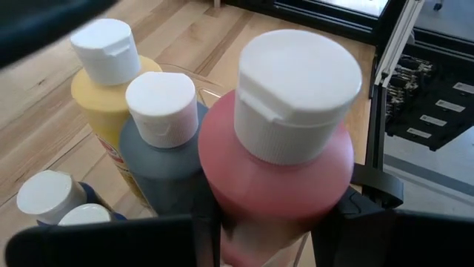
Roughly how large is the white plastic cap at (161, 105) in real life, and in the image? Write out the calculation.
Real size ≈ 3.3 cm
Edge pixels: (159, 72), (165, 148)
Size in the image = √((165 - 159)² + (148 - 72)²) = 76 px
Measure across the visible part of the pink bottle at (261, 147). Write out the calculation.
Real size ≈ 4.9 cm
Edge pixels: (198, 142), (352, 156)
Size in the image = √((352 - 198)² + (156 - 142)²) = 155 px
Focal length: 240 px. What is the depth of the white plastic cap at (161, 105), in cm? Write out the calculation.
Depth = focal length · real size / size in the image = 240 · 3.3 / 76 = 10.4 cm
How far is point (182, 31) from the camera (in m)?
0.42
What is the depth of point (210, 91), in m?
0.34
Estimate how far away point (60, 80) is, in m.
0.32
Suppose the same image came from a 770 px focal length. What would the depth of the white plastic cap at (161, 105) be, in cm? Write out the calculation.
Depth = focal length · real size / size in the image = 770 · 3.3 / 76 = 33.4 cm
